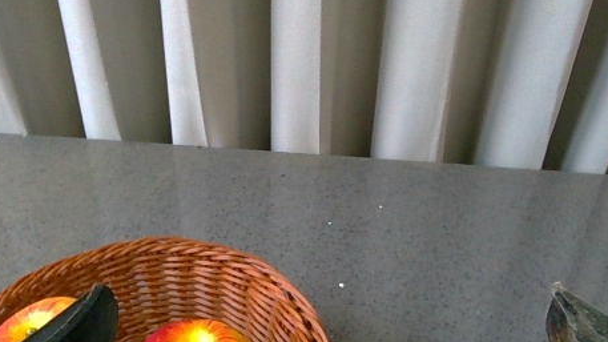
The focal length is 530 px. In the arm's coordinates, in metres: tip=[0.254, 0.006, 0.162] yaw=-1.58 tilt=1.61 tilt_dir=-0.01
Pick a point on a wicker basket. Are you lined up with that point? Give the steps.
Wicker basket: pixel (162, 278)
Going straight down, the gripper lands: below the picture
Error right in the picture ≈ -0.092 m
Error up in the picture ≈ 0.247 m
Picture right, in the arm's axes = (cos(yaw), sin(yaw)) = (cos(-1.58), sin(-1.58)) = (-0.009, -1.000)
Picture up, in the arm's axes = (-sin(yaw), cos(yaw)) = (1.000, -0.009)
Move = error right × picture right + error up × picture up = -0.092 × (-0.009, -1.000) + 0.247 × (1.000, -0.009) = (0.248, 0.090) m
Goal = tip + move = (0.254, 0.006) + (0.248, 0.090) = (0.502, 0.096) m
Distance to move = √(0.248² + 0.090²) = 0.264 m
Lined up (within 0.02 m)? 0.264 ≥ 0.02, so no
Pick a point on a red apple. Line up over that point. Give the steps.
Red apple: pixel (29, 318)
Going straight down, the gripper lands: below the picture
Error right in the picture ≈ -0.159 m
Error up in the picture ≈ 0.174 m
Picture right, in the arm's axes = (cos(yaw), sin(yaw)) = (cos(-1.58), sin(-1.58)) = (-0.009, -1.000)
Picture up, in the arm's axes = (-sin(yaw), cos(yaw)) = (1.000, -0.009)
Move = error right × picture right + error up × picture up = -0.159 × (-0.009, -1.000) + 0.174 × (1.000, -0.009) = (0.175, 0.157) m
Goal = tip + move = (0.254, 0.006) + (0.175, 0.157) = (0.429, 0.163) m
Distance to move = √(0.175² + 0.157²) = 0.235 m
Lined up already (within 0.02 m)? 0.235 ≥ 0.02, so no
